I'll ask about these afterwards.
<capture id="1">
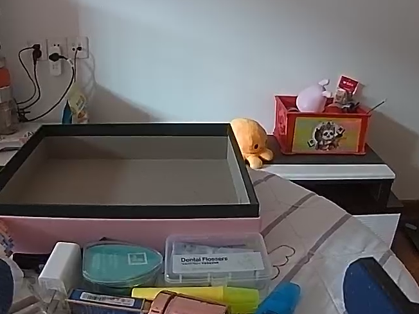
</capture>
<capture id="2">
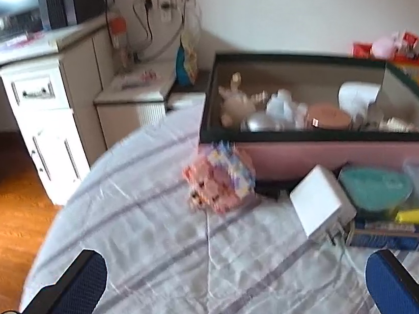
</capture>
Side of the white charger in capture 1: left.
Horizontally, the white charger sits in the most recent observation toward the right.
